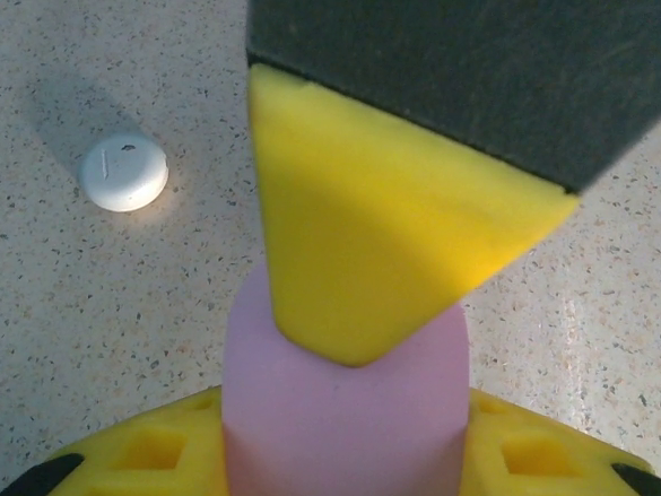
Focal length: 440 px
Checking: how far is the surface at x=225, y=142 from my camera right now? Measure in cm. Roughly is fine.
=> 28 cm.
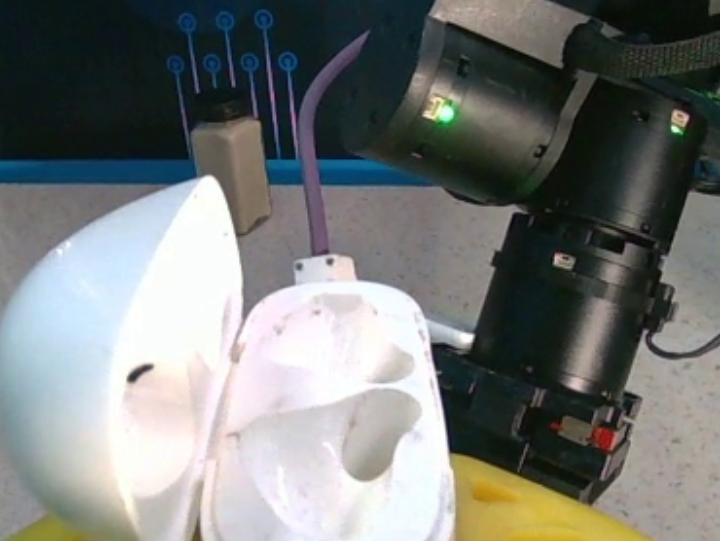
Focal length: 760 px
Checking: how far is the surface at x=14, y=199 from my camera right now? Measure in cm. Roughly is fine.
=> 68 cm.
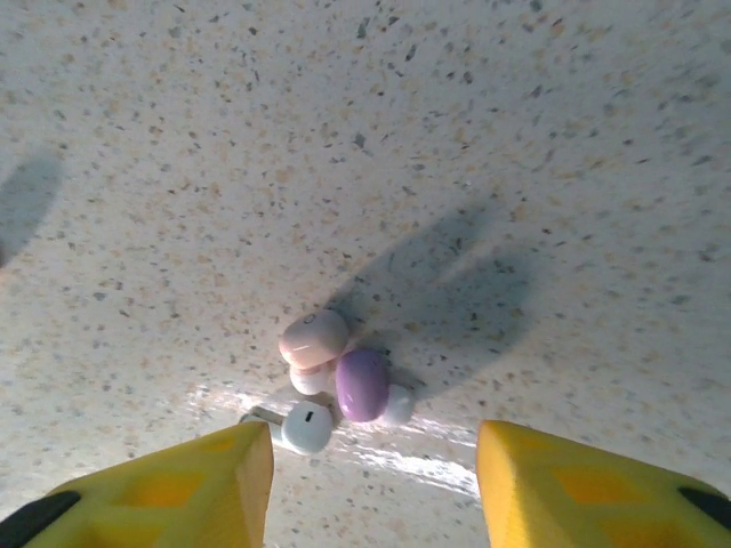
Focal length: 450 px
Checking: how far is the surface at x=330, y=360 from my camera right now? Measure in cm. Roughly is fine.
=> 14 cm.
